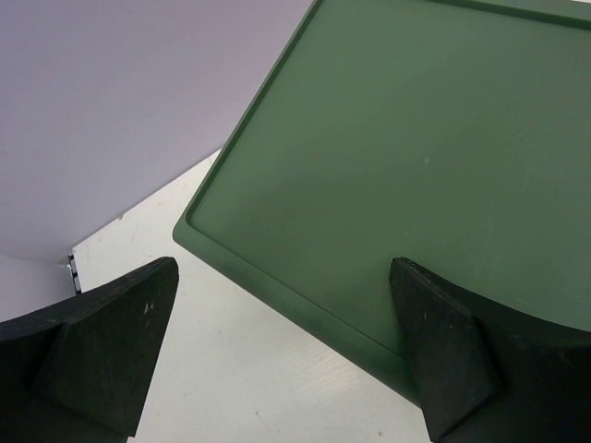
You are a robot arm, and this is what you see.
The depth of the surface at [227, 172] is 19.4 centimetres.
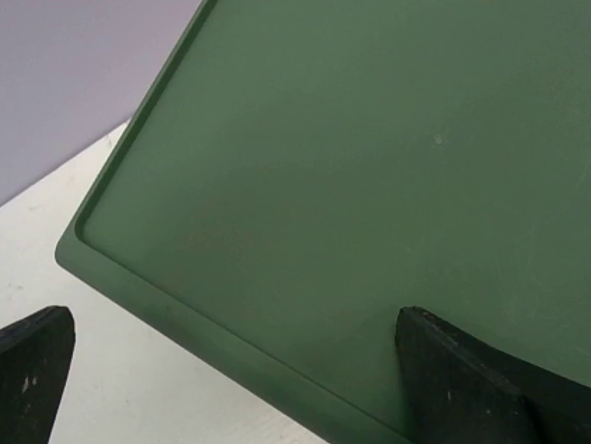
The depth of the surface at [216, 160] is 18.5 centimetres.
